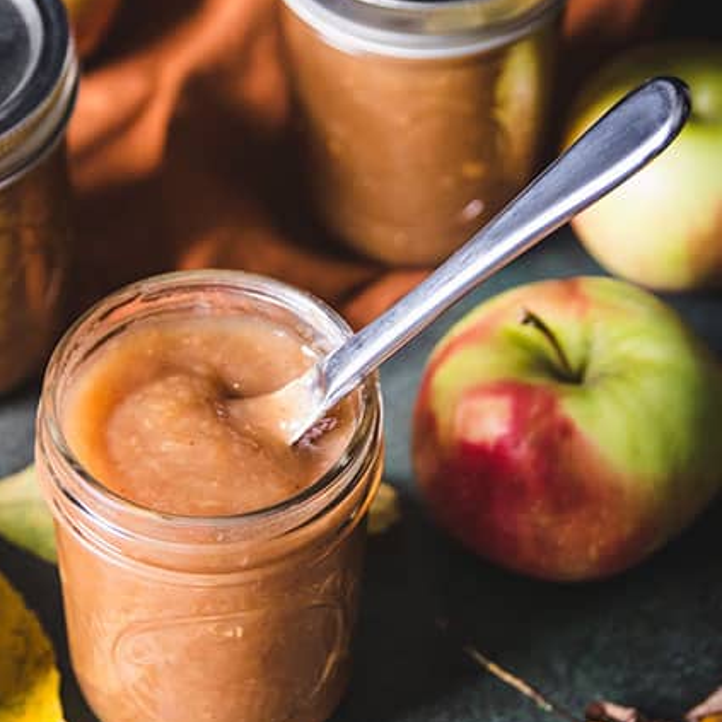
Estimate, in the real 3D scene, the distance from the glass mason jar at (210, 579) to the silver spoon at (483, 253).

The distance is about 8.5cm.

The glass mason jar at (210, 579) — depth?

Maybe 66.1cm.

please estimate depth for the spot at pixel (721, 586)

It's 74.3cm away.

the silver spoon at (483, 253) further than 160cm from cam
Answer yes or no.

No

Is the separation between the spot at pixel (707, 262) and the camera under 100cm? Answer yes or no.

Yes

Depth of the spot at pixel (451, 482) from the viewer?

I'd estimate 73.0cm.

How far are the spot at pixel (707, 262) and the spot at pixel (451, 482) from each other?

About 10.5cm apart.

